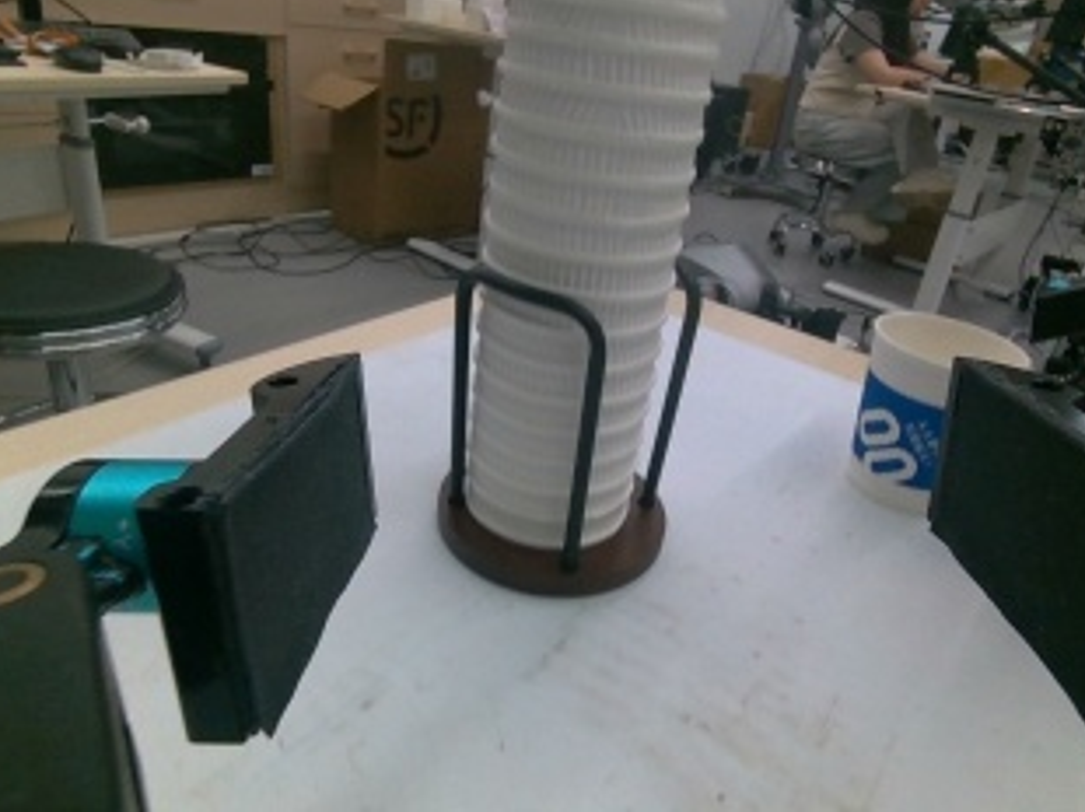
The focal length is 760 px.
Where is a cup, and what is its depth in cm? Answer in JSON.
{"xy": [897, 467], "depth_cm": 40.4}
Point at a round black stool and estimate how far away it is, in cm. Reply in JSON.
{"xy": [50, 302], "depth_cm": 97.6}
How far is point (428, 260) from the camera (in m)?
2.578
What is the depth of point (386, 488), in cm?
37.0
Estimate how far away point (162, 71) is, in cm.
139.9
